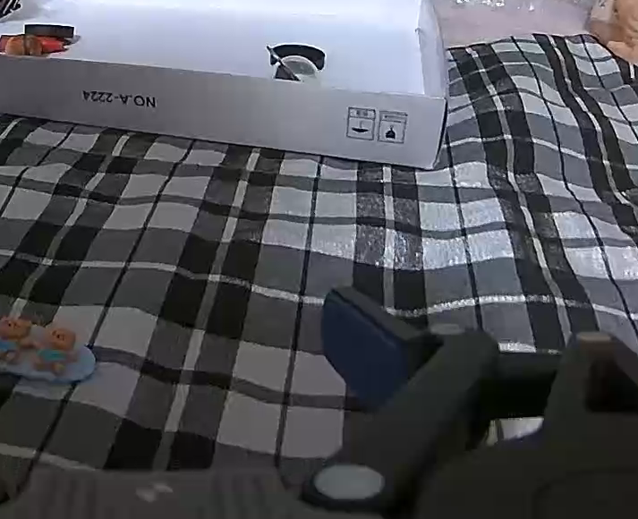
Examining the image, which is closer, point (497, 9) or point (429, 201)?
point (429, 201)

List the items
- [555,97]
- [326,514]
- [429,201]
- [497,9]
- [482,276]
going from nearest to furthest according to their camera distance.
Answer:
[326,514] → [482,276] → [429,201] → [555,97] → [497,9]

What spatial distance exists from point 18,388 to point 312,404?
86 mm

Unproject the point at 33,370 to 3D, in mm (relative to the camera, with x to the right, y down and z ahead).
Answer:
(-81, 35, 180)

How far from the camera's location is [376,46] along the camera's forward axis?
1.413 ft

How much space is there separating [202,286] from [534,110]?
0.690 feet

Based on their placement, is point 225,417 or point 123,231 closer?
point 225,417

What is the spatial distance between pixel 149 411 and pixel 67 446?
26 millimetres

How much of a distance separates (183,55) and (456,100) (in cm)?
17.0

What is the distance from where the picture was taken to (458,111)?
0.346m

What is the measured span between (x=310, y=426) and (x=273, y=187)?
0.119 meters

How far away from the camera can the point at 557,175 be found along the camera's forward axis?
1.019 feet

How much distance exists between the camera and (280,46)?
1.312 feet

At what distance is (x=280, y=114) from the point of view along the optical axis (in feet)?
0.966

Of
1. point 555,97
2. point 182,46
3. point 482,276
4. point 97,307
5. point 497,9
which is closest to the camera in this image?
point 97,307

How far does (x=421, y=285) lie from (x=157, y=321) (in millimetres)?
94

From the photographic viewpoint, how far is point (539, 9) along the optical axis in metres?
0.535

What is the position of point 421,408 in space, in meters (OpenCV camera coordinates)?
(0.013, 0.018, 0.078)

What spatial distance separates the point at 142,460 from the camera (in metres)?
0.170

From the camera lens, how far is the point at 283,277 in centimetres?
23.4

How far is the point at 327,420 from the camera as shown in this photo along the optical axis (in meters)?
0.191

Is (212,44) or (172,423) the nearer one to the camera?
(172,423)

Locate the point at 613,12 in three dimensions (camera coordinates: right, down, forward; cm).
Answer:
(24.9, -18.2, 48.0)
